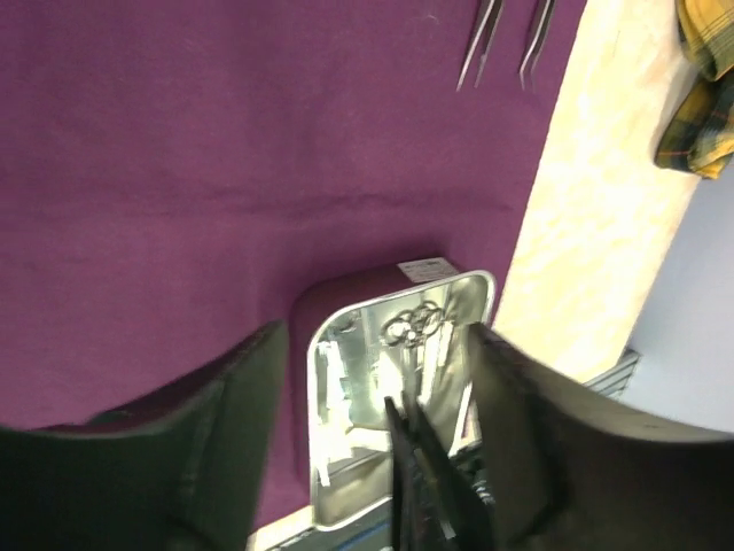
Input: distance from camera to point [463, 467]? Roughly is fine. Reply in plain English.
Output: From the viewpoint of this photo, point [463, 467] is 58 cm away.
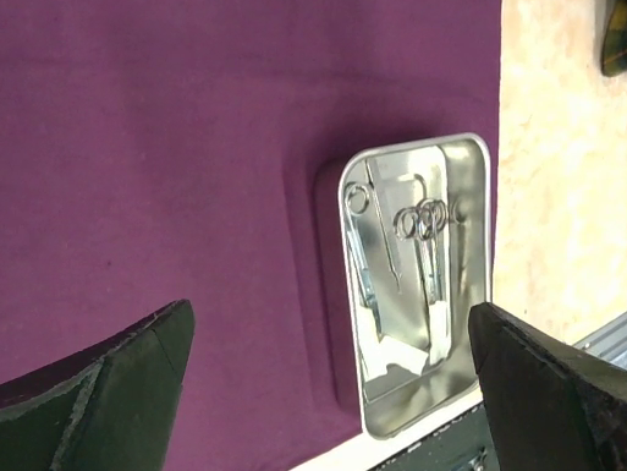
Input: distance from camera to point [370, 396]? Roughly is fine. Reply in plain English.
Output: From the viewpoint of this photo, point [370, 396] is 43 cm away.
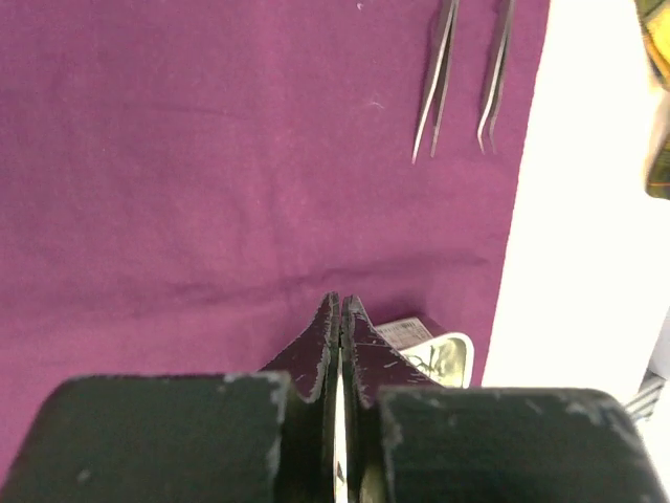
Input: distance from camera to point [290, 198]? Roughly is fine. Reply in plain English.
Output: From the viewpoint of this photo, point [290, 198] is 25 cm away.
